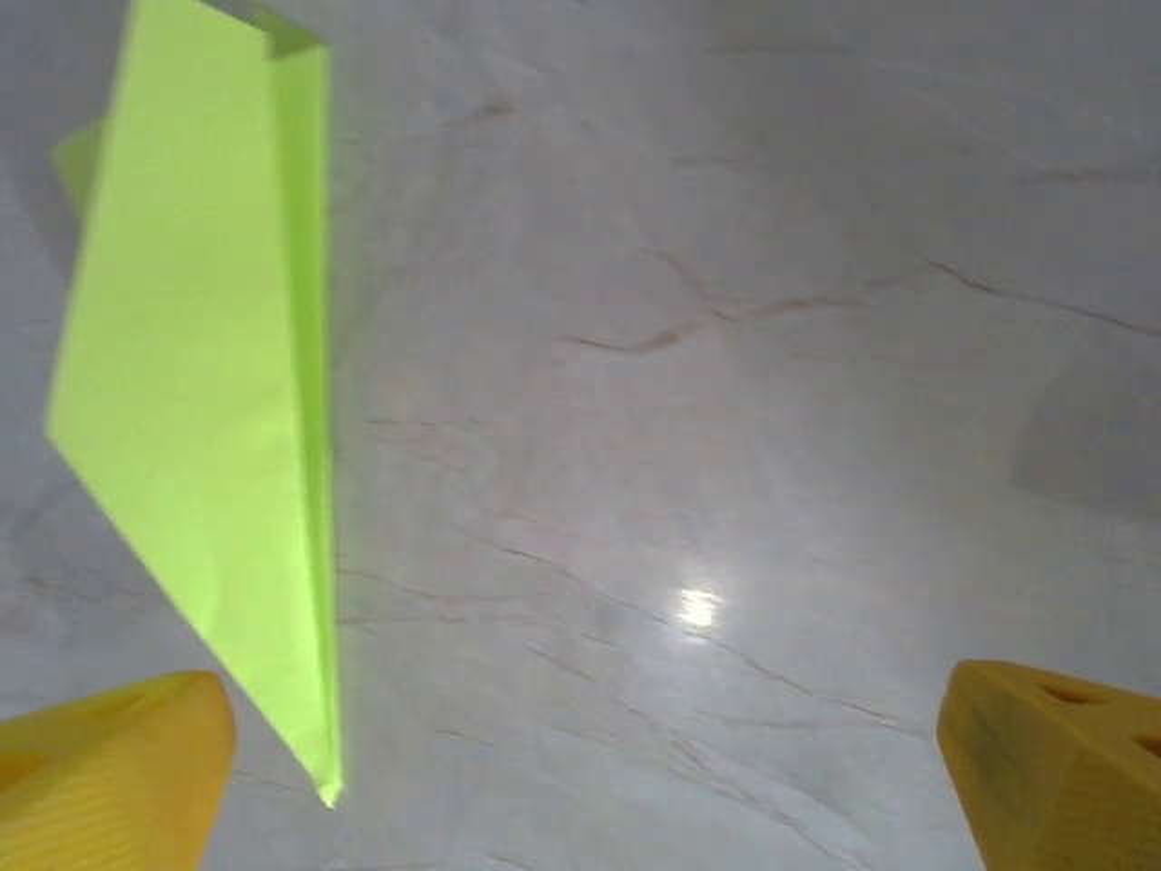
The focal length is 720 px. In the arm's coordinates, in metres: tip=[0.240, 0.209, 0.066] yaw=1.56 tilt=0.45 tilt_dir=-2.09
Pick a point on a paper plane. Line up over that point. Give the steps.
Paper plane: pixel (209, 401)
Where the gripper would land: (691, 548)
Error right in the image ~ -0.104 m
Error up in the image ~ 0.027 m
Image right, in the arm's axes = (cos(yaw), sin(yaw)) = (cos(1.56), sin(1.56)) = (0.011, 1.000)
Image up, in the arm's axes = (-sin(yaw), cos(yaw)) = (-1.000, 0.011)
Move = error right * image right + error up * image up = -0.104 * (0.011, 1.000) + 0.027 * (-1.000, 0.011) = (-0.028, -0.104) m
Target = tip + move = (0.240, 0.209) + (-0.028, -0.104) = (0.212, 0.105) m
Distance to move = sqrt((-0.028)**2 + (-0.104)**2) = 0.108 m
Already lined up (within 0.02 m)? 0.108 >= 0.02, so no
